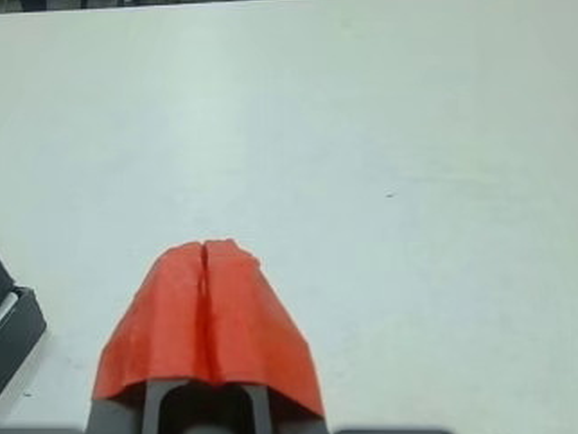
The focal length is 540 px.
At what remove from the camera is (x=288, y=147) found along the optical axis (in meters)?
0.330

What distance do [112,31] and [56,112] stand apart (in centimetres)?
25.1

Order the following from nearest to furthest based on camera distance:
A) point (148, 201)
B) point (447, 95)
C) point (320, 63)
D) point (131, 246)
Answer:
point (131, 246)
point (148, 201)
point (447, 95)
point (320, 63)

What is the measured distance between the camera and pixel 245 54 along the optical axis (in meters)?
0.503

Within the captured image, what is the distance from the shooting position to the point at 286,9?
64.3 cm

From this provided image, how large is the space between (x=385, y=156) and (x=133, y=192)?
13.9 centimetres

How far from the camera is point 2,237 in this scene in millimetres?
254

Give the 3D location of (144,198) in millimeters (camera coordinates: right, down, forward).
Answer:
(-77, -11, 284)

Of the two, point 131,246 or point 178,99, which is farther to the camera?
point 178,99

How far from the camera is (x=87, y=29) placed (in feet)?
2.111

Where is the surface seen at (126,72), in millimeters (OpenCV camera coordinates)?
(-144, -127, 483)

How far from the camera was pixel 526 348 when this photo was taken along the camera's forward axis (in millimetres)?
187

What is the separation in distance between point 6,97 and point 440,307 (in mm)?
402

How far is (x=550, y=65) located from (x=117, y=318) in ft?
1.198

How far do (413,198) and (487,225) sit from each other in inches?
1.44

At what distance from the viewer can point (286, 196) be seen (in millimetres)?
281

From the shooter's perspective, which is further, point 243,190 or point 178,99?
point 178,99

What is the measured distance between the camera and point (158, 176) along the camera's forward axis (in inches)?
12.03

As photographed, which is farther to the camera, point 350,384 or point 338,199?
point 338,199

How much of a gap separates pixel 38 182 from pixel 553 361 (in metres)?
0.273

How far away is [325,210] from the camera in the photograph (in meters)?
0.268

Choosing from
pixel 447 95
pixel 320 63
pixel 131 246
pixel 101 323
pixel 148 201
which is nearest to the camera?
pixel 101 323

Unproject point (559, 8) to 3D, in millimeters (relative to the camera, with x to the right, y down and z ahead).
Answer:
(241, -185, 567)
